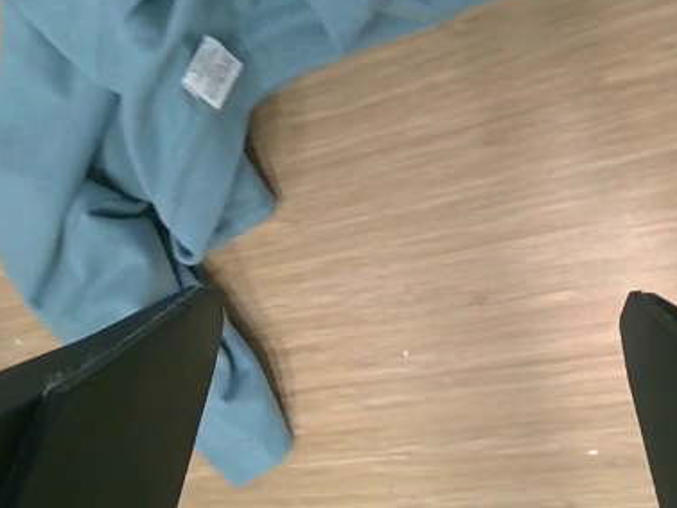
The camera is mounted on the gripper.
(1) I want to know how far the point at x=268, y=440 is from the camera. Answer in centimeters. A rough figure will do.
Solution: 39
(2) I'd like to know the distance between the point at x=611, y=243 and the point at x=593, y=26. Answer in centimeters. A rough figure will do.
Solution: 9
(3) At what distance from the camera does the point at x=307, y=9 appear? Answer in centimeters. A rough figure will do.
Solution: 30
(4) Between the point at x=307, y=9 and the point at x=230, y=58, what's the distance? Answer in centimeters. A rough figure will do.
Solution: 4
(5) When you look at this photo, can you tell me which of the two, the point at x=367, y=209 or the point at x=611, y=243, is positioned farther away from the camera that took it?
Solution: point at x=367, y=209
